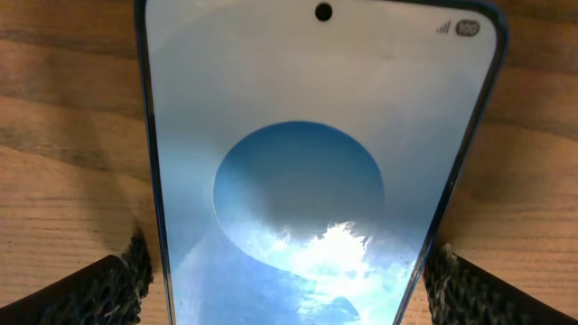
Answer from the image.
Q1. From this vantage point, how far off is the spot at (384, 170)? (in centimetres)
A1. 7.1

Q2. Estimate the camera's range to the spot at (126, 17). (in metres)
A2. 0.065

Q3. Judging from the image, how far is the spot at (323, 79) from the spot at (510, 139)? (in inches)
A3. 2.1

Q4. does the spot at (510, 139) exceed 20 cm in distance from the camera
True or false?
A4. False

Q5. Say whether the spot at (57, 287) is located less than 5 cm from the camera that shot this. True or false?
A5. False

